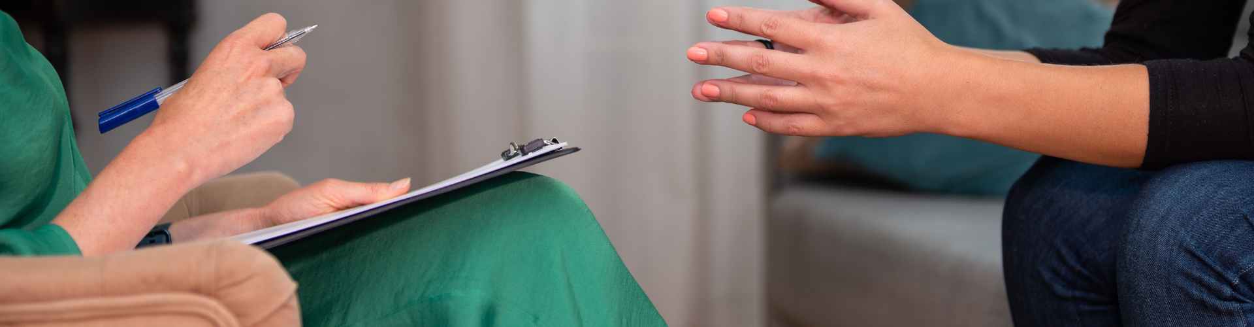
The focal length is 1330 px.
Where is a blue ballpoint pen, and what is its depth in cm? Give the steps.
Position in the image: (166, 93)
Edges: (100, 123), (316, 25)
Apparent size = sqrt((316 - 100)^2 + (123 - 25)^2) = 237 px
Real size ≈ 16.3 cm
Distance = focal length * real size / apparent size = 1330 * 16.3 / 237 = 91.5 cm
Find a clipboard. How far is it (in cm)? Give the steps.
Position in the image: (429, 191)
Edges: (236, 239), (577, 148)
Apparent size = sqrt((577 - 236)^2 + (239 - 148)^2) = 353 px
Real size ≈ 22.3 cm
Distance = focal length * real size / apparent size = 1330 * 22.3 / 353 = 84.0 cm
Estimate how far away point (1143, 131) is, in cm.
93.4
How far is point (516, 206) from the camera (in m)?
0.909
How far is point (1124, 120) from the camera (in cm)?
93.7
